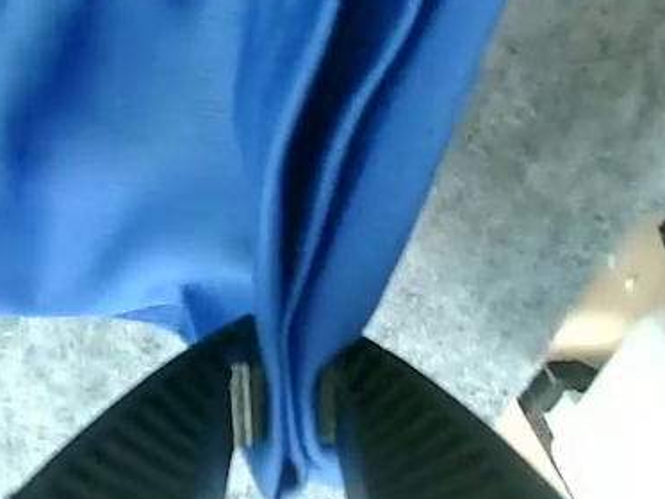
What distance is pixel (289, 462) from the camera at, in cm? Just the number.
13.5

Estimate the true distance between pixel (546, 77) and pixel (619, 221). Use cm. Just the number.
3.9

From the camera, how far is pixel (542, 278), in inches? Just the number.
7.1

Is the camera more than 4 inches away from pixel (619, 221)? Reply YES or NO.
YES

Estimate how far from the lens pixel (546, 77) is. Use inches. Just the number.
6.3

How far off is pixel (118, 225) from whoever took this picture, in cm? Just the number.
14.8

